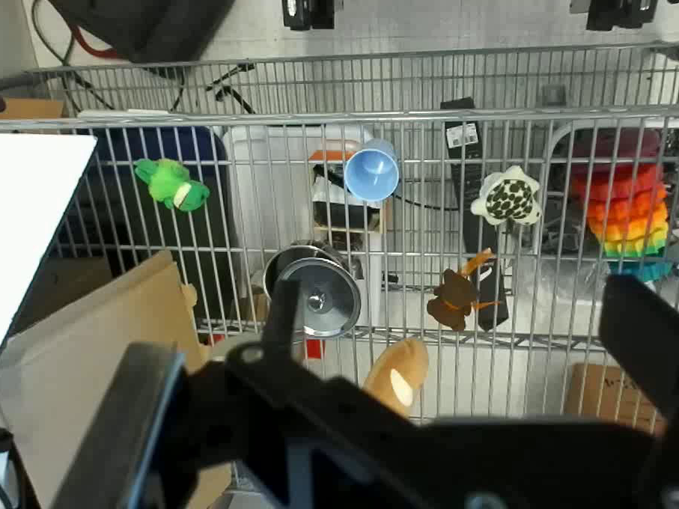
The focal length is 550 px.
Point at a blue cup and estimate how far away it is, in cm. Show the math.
Location: (371, 172)
Opposite edges: (355, 152), (394, 191)
Apparent size = √((394 - 355)² + (191 - 152)²) = 55 px
Real size ≈ 5.0 cm
Distance from the camera = focal length · real size / apparent size = 550 · 5.0 / 55 = 50.0 cm
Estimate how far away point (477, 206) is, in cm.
53.1
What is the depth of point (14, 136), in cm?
61.9
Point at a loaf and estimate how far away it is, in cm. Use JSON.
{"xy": [401, 370], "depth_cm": 58.7}
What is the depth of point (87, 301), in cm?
56.7
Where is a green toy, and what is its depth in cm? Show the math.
Location: (173, 183)
Opposite edges: (144, 158), (197, 209)
Apparent size = √((197 - 144)² + (209 - 158)²) = 74 px
Real size ≈ 7.6 cm
Distance from the camera = focal length · real size / apparent size = 550 · 7.6 / 74 = 56.5 cm
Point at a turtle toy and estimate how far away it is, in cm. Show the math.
Location: (510, 197)
Opposite edges: (476, 196), (538, 195)
Apparent size = √((538 - 476)² + (196 - 195)²) = 62 px
Real size ≈ 5.8 cm
Distance from the camera = focal length · real size / apparent size = 550 · 5.8 / 62 = 51.5 cm
